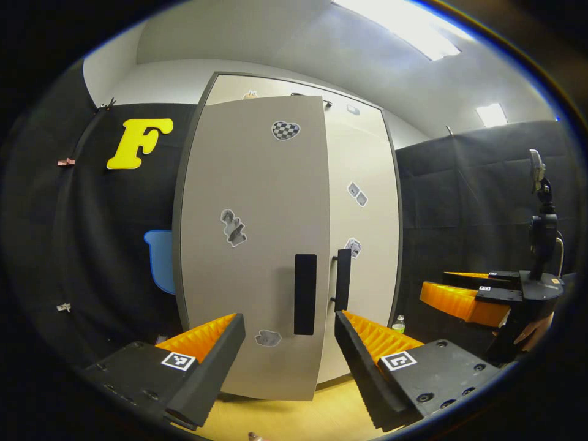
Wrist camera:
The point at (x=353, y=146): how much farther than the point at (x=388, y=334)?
14.2 inches.
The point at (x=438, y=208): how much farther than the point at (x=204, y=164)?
27.0 inches.
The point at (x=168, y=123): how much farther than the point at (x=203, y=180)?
17.0 inches.
